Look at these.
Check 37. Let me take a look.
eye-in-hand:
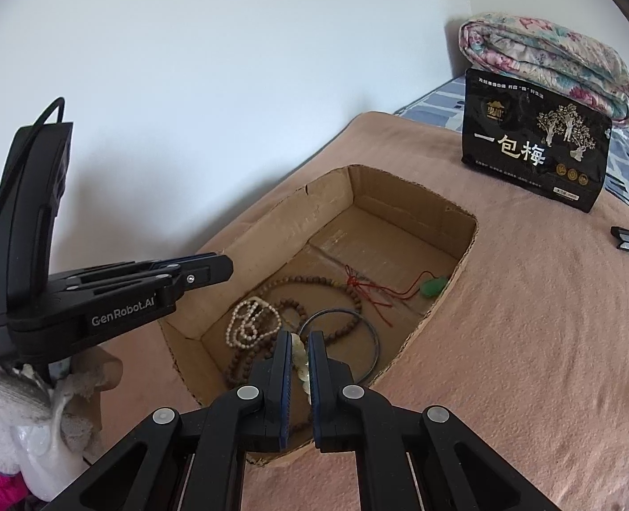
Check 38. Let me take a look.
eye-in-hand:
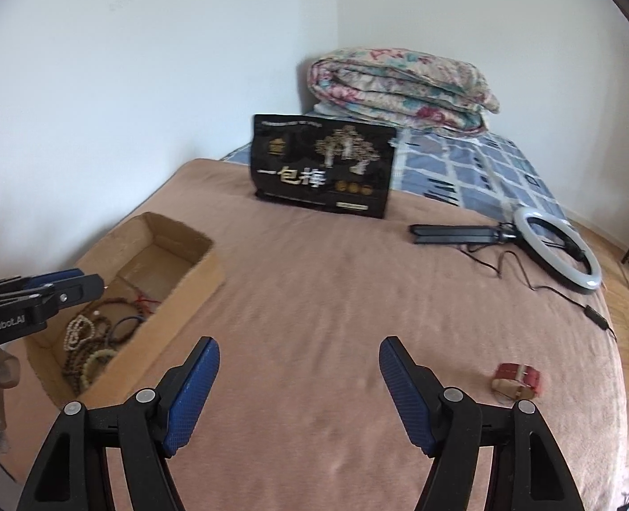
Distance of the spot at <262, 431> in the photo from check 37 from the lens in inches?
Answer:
~2.4 inches
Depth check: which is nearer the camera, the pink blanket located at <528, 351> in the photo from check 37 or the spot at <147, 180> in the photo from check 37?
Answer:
the pink blanket located at <528, 351> in the photo from check 37
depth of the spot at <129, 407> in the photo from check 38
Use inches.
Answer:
~2.3 inches
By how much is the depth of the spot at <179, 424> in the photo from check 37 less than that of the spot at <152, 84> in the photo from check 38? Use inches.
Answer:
14.0 inches
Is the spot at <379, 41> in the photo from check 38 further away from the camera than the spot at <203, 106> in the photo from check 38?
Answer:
yes
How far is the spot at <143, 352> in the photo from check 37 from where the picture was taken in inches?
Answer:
~10.4 inches
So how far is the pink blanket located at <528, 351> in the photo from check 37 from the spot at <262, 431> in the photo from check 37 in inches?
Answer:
~9.3 inches
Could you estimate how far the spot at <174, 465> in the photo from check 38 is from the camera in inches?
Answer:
~6.6 inches
